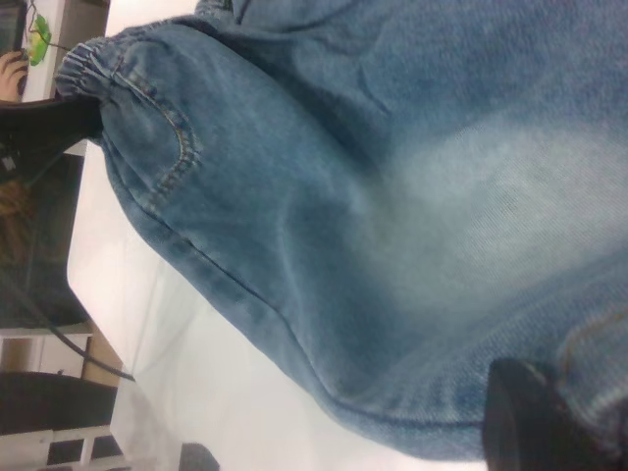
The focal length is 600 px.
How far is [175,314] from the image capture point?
0.555 meters

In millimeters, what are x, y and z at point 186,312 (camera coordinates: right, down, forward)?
(-110, 65, 537)

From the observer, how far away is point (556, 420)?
99 millimetres

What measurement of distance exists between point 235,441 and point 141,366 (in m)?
0.187

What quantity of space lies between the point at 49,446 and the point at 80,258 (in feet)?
3.127

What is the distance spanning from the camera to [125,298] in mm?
654

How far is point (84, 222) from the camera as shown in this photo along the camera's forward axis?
78.2cm

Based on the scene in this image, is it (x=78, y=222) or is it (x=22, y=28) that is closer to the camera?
(x=78, y=222)

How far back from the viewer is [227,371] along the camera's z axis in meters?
0.473

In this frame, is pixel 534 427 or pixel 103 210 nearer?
pixel 534 427

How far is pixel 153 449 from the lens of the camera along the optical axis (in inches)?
54.86

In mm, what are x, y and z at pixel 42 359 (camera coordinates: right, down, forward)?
(-1445, 646, 3270)

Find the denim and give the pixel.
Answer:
(392, 197)

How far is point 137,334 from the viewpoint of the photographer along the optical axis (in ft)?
2.031

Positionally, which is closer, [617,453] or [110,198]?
[617,453]

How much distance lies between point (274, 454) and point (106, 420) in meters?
1.402

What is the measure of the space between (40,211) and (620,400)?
191.7cm

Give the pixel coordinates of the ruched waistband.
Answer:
(93, 65)

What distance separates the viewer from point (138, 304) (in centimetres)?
62.3
